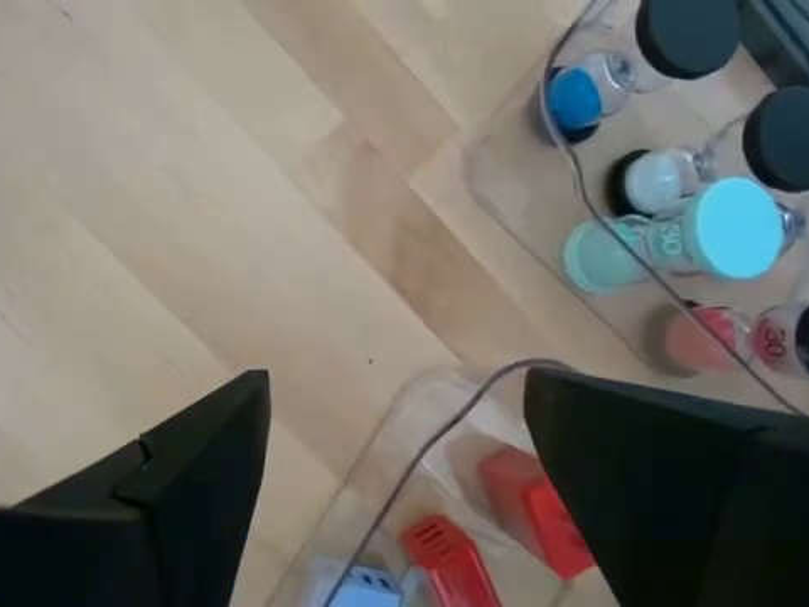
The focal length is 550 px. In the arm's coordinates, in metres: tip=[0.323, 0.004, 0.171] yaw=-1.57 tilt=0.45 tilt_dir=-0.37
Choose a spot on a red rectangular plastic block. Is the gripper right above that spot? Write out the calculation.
Red rectangular plastic block: pixel (440, 547)
Going straight down, the gripper lands at: (312, 354)
Gap right in the image ≈ 0.064 m
Gap up in the image ≈ -0.097 m
Image right, in the arm's axes = (cos(yaw), sin(yaw)) = (cos(-1.57), sin(-1.57)) = (0.001, -1.000)
Image up, in the arm's axes = (-sin(yaw), cos(yaw)) = (1.000, 0.001)
Move = gap right * image right + gap up * image up = 0.064 * (0.001, -1.000) + (-0.097) * (1.000, 0.001) = (-0.097, -0.064) m
New position = tip + move = (0.323, 0.004) + (-0.097, -0.064) = (0.226, -0.060) m
Distance to move = sqrt((-0.097)^2 + (-0.064)^2) = 0.116 m
Lined up (within 0.02 m)? 0.116 >= 0.02, so no
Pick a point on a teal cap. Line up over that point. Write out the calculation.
Teal cap: pixel (732, 225)
Going straight down, the gripper lands at: (312, 354)
Gap right in the image ≈ 0.169 m
Gap up in the image ≈ 0.058 m
Image right, in the arm's axes = (cos(yaw), sin(yaw)) = (cos(-1.57), sin(-1.57)) = (0.001, -1.000)
Image up, in the arm's axes = (-sin(yaw), cos(yaw)) = (1.000, 0.001)
Move = gap right * image right + gap up * image up = 0.169 * (0.001, -1.000) + 0.058 * (1.000, 0.001) = (0.058, -0.169) m
New position = tip + move = (0.323, 0.004) + (0.058, -0.169) = (0.381, -0.165) m
Distance to move = sqrt(0.058^2 + (-0.169)^2) = 0.179 m
Lined up before the move (within 0.02 m)? 0.179 >= 0.02, so no
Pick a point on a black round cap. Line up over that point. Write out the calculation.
Black round cap: pixel (791, 137)
Going straight down, the gripper lands at: (312, 354)
Gap right in the image ≈ 0.200 m
Gap up in the image ≈ 0.098 m
Image right, in the arm's axes = (cos(yaw), sin(yaw)) = (cos(-1.57), sin(-1.57)) = (0.001, -1.000)
Image up, in the arm's axes = (-sin(yaw), cos(yaw)) = (1.000, 0.001)
Move = gap right * image right + gap up * image up = 0.200 * (0.001, -1.000) + 0.098 * (1.000, 0.001) = (0.098, -0.200) m
New position = tip + move = (0.323, 0.004) + (0.098, -0.200) = (0.421, -0.196) m
Distance to move = sqrt(0.098^2 + (-0.200)^2) = 0.223 m
Lined up before the move (within 0.02 m)? 0.223 >= 0.02, so no
